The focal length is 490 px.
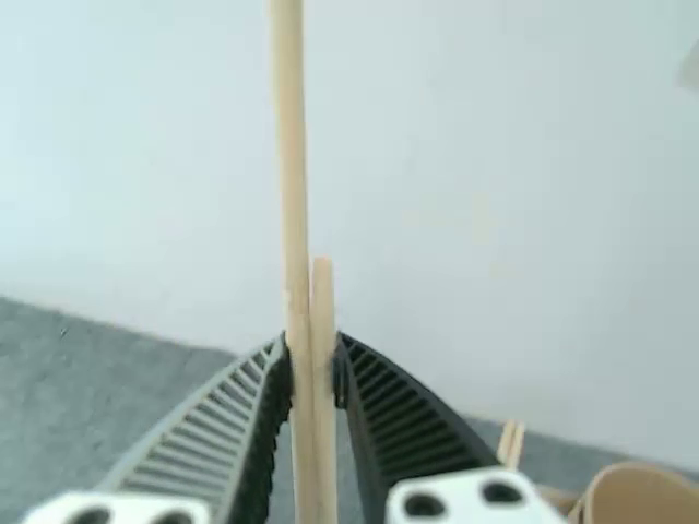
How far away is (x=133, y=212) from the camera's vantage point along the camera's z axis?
1.409ft

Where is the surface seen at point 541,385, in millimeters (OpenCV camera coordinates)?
(195, 123, 499)

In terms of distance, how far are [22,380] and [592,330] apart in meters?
0.502

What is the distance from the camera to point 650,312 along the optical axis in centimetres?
44.2

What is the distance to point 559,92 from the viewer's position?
0.351 m

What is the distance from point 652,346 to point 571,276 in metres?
0.114

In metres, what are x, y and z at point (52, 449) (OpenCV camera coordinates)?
(-0.221, 0.139, 0.370)

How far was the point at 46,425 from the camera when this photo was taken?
384 mm

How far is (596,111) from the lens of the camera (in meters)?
0.356

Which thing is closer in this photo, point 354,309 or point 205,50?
point 205,50

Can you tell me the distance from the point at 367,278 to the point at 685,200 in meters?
0.261

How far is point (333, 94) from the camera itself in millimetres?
368

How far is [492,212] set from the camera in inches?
16.03

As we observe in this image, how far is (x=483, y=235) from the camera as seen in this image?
41.9cm

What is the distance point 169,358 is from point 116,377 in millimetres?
49

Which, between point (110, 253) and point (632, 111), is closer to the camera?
point (632, 111)

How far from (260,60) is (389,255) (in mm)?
190

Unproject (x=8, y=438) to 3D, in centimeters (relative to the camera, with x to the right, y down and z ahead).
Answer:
(-25.4, 13.1, 36.8)

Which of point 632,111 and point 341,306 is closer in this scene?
point 632,111

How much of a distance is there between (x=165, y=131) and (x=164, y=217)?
79 millimetres

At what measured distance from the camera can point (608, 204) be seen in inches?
15.48
